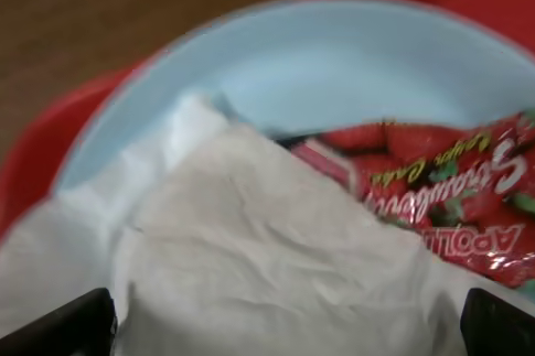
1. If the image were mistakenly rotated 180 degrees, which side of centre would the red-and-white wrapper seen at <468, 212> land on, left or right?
Left
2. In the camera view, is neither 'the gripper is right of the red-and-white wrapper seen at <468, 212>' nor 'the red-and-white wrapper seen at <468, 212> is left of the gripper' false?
No
